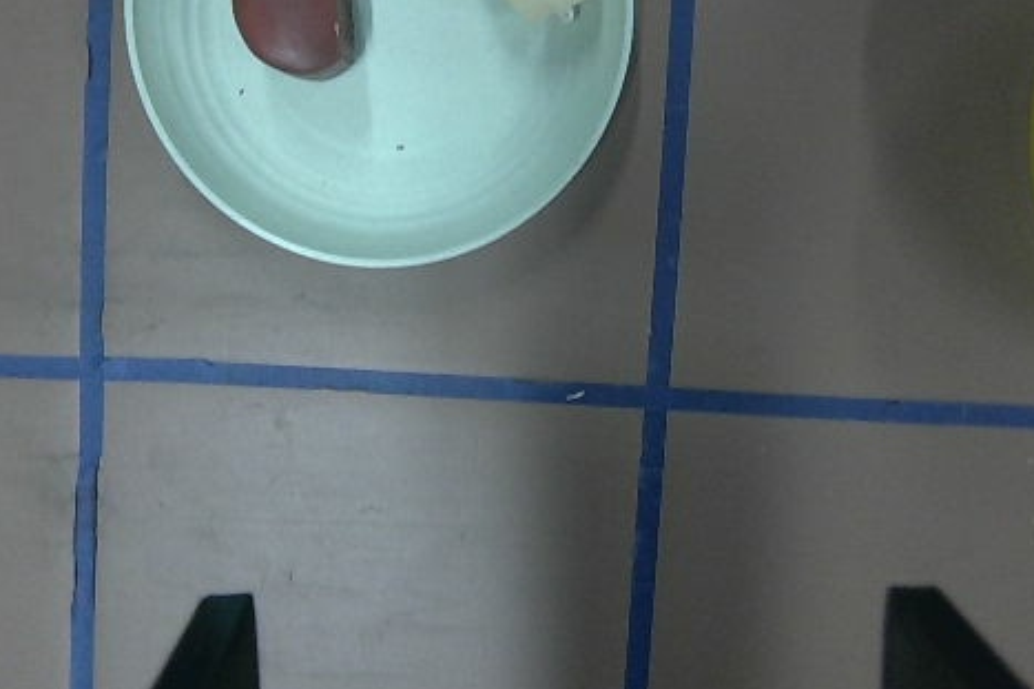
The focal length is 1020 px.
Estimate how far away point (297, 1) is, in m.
0.385
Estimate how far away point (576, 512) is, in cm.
44.2
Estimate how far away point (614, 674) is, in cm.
44.6
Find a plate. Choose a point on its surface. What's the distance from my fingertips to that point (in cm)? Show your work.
Where the fingertips would meet: pixel (563, 615), depth ~ 16.0 cm
Plate: pixel (406, 160), depth ~ 42.9 cm
Ahead = object depth - fingertip depth = 42.9 - 16.0 = 26.9 cm
Right of the fingertips ~ -4.6 cm
Down from the fingertips ~ -9.3 cm
Straight-line distance = sqrt(ahead**2 + right**2 + down**2) = sqrt(26.9**2 + (-4.6)**2 + (-9.3)**2) = 28.8 cm
